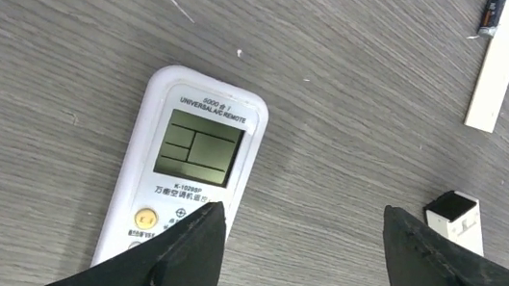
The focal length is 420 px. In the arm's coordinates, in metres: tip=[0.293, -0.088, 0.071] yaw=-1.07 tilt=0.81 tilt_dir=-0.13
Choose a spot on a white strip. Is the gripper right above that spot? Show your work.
White strip: pixel (481, 107)
Spot straight below the gripper: (238, 174)
Gap right in the image: about 0.169 m
Gap up in the image: about 0.021 m
Image right, in the arm's axes = (cos(yaw), sin(yaw)) = (cos(-1.07), sin(-1.07)) = (0.480, -0.877)
Image up, in the arm's axes = (-sin(yaw), cos(yaw)) = (0.877, 0.480)
Move = gap right * image right + gap up * image up = 0.169 * (0.480, -0.877) + 0.021 * (0.877, 0.480) = (0.100, -0.138) m
Target = tip + move = (0.293, -0.088) + (0.100, -0.138) = (0.393, -0.226) m
Length of the move = sqrt(0.100^2 + (-0.138)^2) = 0.170 m
Lined up (within 0.02 m)? 0.170 >= 0.02, so no
